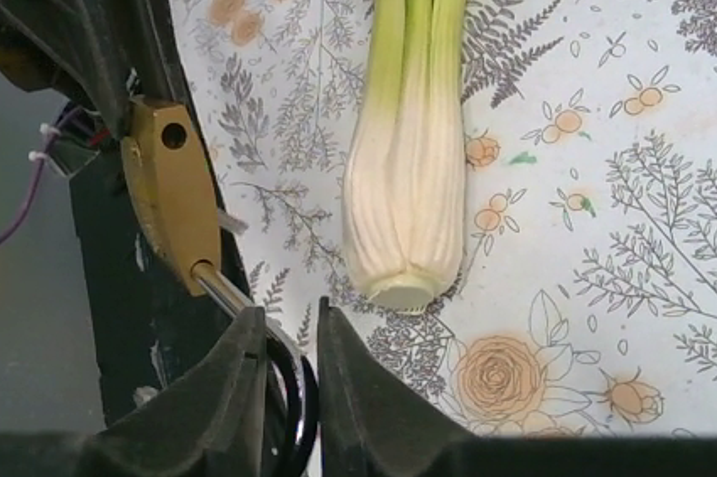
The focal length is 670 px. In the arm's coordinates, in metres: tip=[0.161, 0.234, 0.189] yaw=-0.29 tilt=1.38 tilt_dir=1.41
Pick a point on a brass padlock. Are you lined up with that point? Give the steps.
Brass padlock: at (169, 184)
Where the gripper would land if it went straight down: (525, 436)
Error right in the image ≈ -0.045 m
Error up in the image ≈ 0.050 m
Image right, in the arm's axes = (cos(yaw), sin(yaw)) = (cos(-0.29), sin(-0.29)) = (0.958, -0.286)
Image up, in the arm's axes = (-sin(yaw), cos(yaw)) = (0.286, 0.958)
Move = error right × image right + error up × image up = -0.045 × (0.958, -0.286) + 0.050 × (0.286, 0.958) = (-0.029, 0.061) m
Target = tip + move = (0.161, 0.234) + (-0.029, 0.061) = (0.132, 0.295) m
Distance to move = √((-0.029)² + 0.061²) = 0.068 m
Lined up (within 0.02 m)? 0.068 ≥ 0.02, so no
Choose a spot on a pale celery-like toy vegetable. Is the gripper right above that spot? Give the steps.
Pale celery-like toy vegetable: at (414, 142)
Where the gripper would land if it went straight down: (525, 436)
Error right in the image ≈ -0.023 m
Error up in the image ≈ 0.135 m
Image right, in the arm's axes = (cos(yaw), sin(yaw)) = (cos(-0.29), sin(-0.29)) = (0.958, -0.286)
Image up, in the arm's axes = (-sin(yaw), cos(yaw)) = (0.286, 0.958)
Move = error right × image right + error up × image up = -0.023 × (0.958, -0.286) + 0.135 × (0.286, 0.958) = (0.017, 0.136) m
Target = tip + move = (0.161, 0.234) + (0.017, 0.136) = (0.178, 0.370) m
Distance to move = √(0.017² + 0.136²) = 0.137 m
Lined up (within 0.02 m)? 0.137 ≥ 0.02, so no
